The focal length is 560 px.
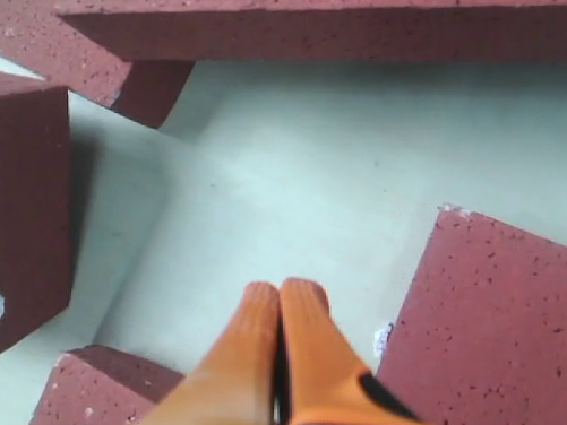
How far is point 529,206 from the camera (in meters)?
0.251

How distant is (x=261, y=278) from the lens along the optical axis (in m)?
0.279

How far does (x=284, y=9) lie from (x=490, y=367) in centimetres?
14.4

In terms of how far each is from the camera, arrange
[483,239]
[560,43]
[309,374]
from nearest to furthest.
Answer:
1. [309,374]
2. [560,43]
3. [483,239]

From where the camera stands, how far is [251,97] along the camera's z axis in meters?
0.289

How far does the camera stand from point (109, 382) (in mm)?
239

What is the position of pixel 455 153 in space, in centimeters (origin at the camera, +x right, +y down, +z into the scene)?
(8.1, -2.8, 26.1)

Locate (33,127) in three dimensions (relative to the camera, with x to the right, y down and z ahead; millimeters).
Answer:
(-110, -38, 245)

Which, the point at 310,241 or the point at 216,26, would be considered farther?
the point at 310,241

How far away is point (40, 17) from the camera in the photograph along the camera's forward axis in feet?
0.880

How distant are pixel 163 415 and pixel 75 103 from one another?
0.917ft

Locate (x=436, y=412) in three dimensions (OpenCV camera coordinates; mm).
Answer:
(55, 71, 207)

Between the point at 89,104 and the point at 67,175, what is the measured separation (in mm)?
58

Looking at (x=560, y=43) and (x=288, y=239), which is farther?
(x=288, y=239)

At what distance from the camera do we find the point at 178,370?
0.936 ft

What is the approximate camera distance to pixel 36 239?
10.46 inches

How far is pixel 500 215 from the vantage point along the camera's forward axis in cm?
25.4

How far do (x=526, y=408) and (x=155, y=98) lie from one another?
21.2 centimetres

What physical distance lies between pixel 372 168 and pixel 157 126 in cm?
11.8

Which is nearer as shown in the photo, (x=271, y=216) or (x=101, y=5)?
(x=101, y=5)

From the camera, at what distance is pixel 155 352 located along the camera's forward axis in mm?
290

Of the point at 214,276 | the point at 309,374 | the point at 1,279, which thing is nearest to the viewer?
the point at 309,374

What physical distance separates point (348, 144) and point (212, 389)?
20.9cm
